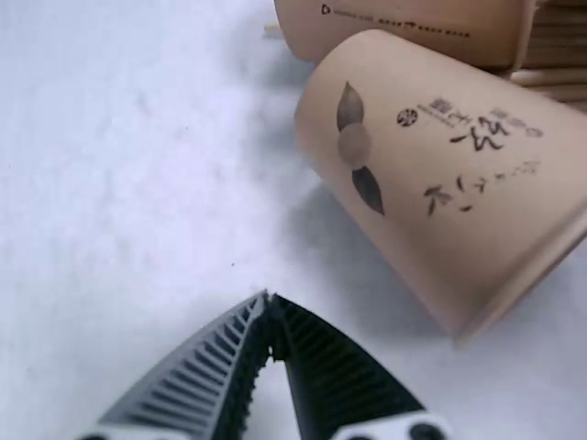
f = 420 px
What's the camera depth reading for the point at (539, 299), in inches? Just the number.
5.3

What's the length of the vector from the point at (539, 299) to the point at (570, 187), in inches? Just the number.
2.9

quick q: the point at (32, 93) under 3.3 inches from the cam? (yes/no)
no

